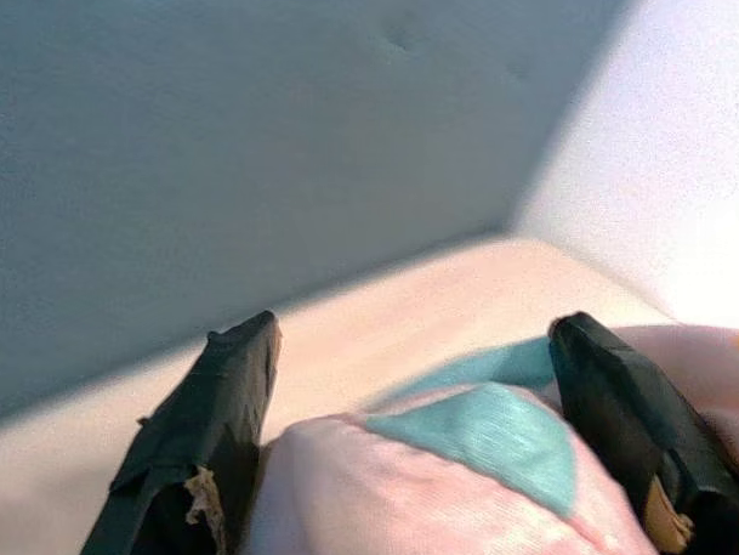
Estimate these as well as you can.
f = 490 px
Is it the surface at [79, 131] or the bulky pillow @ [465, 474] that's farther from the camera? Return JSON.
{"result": "surface at [79, 131]"}
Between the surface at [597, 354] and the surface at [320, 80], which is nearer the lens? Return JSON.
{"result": "surface at [597, 354]"}
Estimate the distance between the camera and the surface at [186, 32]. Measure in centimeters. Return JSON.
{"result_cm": 25.9}
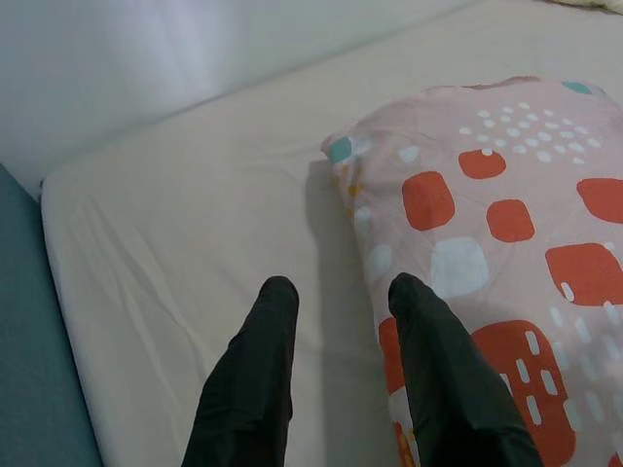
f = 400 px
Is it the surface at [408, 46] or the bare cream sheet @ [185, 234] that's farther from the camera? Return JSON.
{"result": "surface at [408, 46]"}
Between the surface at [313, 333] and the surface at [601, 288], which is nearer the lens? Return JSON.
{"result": "surface at [601, 288]"}
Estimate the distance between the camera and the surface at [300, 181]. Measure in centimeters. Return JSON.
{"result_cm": 57.7}
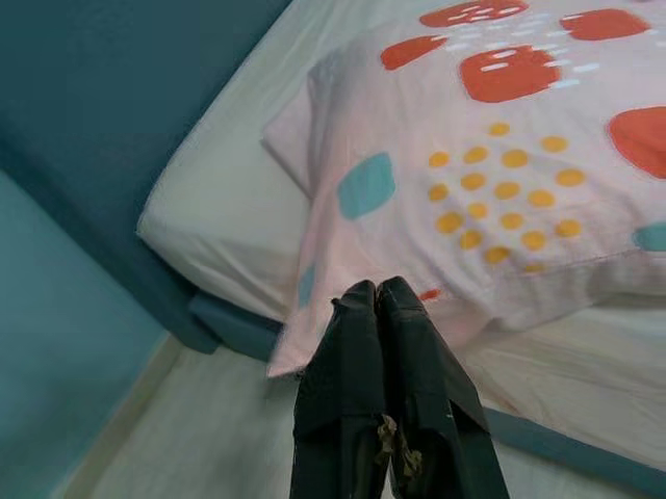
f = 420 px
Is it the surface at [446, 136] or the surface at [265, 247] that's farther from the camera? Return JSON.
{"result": "surface at [265, 247]"}
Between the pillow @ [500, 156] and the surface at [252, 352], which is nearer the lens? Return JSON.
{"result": "pillow @ [500, 156]"}
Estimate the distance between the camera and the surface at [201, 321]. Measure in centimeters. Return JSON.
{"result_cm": 71.9}
